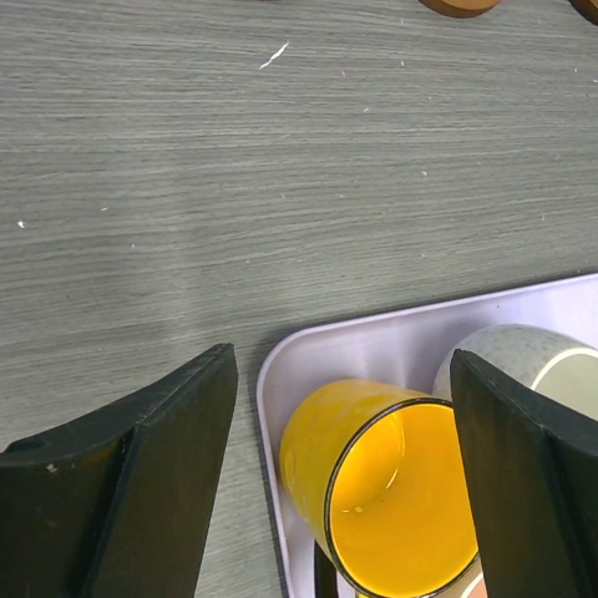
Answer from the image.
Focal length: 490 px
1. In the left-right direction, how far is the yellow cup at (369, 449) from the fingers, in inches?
0.5 in right
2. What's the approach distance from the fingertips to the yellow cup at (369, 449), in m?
Around 0.029 m
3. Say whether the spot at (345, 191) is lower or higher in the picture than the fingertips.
Higher
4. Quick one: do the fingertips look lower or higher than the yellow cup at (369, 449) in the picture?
Higher
